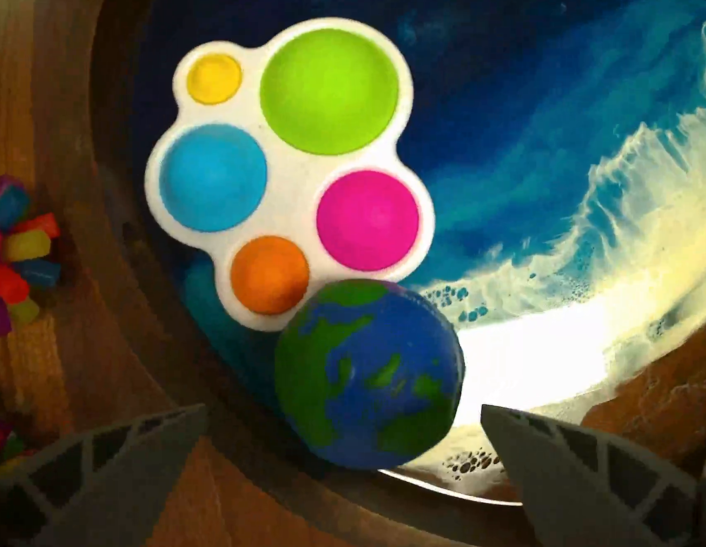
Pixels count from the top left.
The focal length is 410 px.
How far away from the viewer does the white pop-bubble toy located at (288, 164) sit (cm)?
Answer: 17.2
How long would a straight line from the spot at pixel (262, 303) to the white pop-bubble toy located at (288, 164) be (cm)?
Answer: 6.0
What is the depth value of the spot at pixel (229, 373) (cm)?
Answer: 16.0
